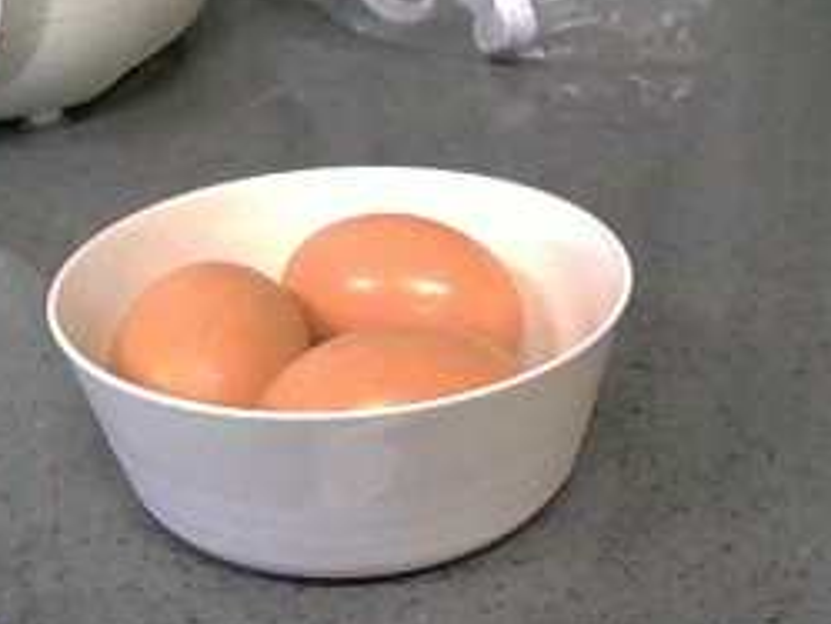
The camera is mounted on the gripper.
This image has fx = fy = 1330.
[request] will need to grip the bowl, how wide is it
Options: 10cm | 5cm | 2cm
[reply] 10cm
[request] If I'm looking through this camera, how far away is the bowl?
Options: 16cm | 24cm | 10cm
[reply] 24cm
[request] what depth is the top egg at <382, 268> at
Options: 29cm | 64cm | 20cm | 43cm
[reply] 29cm
